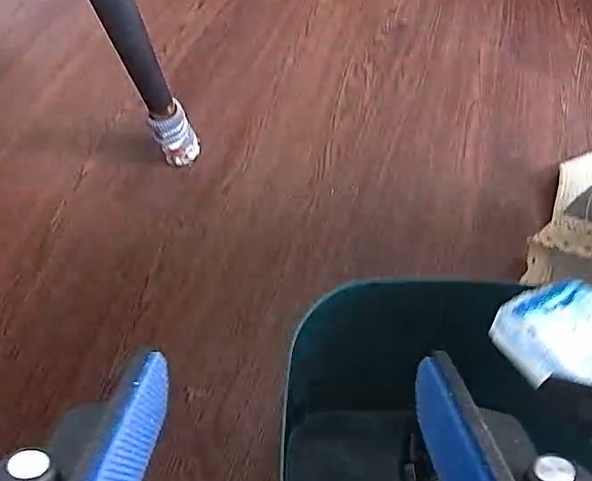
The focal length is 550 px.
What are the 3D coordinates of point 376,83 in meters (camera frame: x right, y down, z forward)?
(0.120, -0.234, 0.788)

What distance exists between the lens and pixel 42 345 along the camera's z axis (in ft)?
1.822

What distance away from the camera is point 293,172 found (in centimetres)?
69.6

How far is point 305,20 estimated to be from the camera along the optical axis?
847mm

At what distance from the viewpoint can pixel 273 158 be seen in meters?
0.704

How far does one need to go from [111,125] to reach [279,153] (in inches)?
9.22

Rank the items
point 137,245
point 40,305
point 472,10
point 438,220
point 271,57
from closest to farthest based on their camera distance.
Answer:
1. point 40,305
2. point 137,245
3. point 438,220
4. point 271,57
5. point 472,10

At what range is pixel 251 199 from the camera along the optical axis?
670 mm

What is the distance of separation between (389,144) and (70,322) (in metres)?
0.467

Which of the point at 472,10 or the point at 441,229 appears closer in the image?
the point at 441,229

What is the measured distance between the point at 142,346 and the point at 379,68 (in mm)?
534

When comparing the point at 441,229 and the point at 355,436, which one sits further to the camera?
the point at 441,229

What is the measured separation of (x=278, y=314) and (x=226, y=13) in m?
0.521

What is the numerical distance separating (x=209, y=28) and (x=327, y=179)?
0.339 metres

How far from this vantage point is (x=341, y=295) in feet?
1.022

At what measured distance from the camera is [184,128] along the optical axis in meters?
0.644

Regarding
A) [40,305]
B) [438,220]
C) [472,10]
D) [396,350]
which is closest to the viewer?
[396,350]

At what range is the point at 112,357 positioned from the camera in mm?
559

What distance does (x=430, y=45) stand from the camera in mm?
845

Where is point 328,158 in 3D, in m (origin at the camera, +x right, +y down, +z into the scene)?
(0.043, -0.106, 0.711)

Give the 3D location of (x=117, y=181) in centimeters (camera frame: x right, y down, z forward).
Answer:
(-22.7, -7.4, 66.7)

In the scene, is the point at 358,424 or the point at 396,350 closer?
the point at 396,350

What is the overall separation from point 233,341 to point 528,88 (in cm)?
62.1
